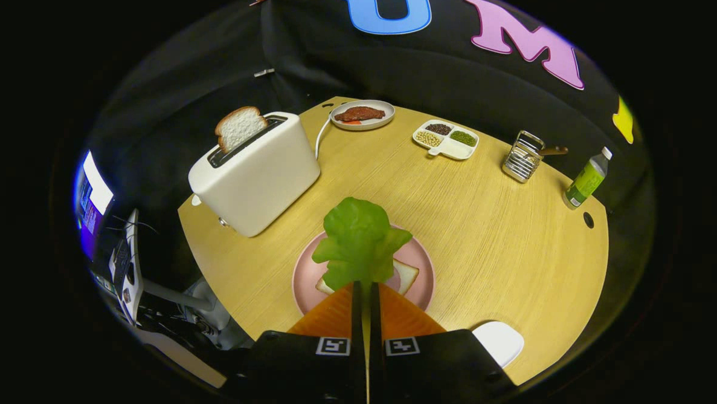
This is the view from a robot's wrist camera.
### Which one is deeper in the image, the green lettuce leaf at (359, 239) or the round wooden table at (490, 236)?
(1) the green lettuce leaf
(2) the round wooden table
2

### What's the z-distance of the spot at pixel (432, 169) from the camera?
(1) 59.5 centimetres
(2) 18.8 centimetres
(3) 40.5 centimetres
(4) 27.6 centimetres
3

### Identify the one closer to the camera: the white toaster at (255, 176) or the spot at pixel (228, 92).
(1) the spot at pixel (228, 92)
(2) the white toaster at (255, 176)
2

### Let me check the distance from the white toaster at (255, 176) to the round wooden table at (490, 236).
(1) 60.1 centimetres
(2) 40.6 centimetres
2

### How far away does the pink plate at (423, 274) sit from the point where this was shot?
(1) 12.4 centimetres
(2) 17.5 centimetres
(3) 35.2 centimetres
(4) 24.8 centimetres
4

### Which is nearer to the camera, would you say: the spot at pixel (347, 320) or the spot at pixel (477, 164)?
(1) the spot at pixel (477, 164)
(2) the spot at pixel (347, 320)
2

